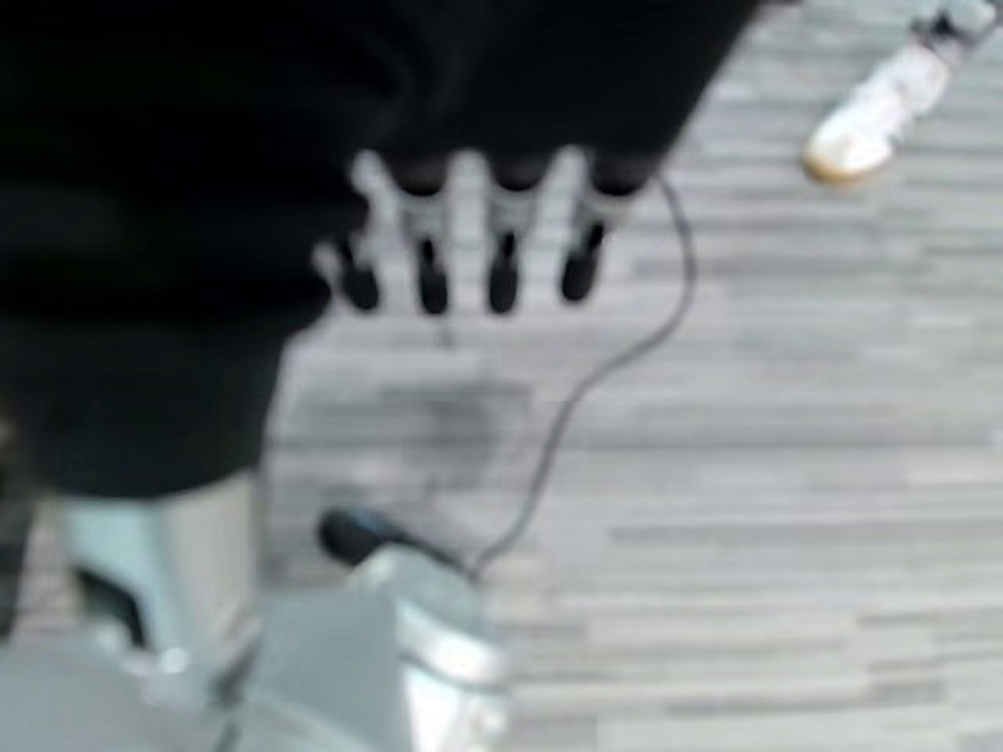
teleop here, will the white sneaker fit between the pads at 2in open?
no

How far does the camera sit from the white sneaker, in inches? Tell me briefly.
Looks like 28.6in.

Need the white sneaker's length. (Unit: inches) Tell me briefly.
9.5in, roughly.

